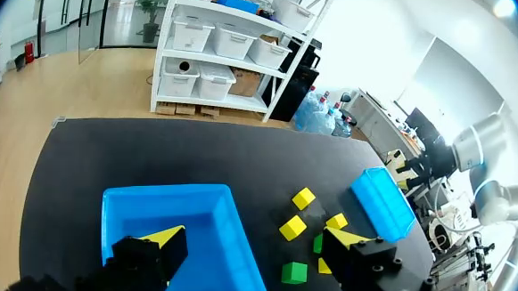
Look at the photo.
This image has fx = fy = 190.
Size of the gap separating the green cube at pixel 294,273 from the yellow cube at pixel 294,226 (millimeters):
50
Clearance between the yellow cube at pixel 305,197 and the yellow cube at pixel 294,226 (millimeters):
48
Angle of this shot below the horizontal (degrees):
37
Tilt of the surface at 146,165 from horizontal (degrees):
0
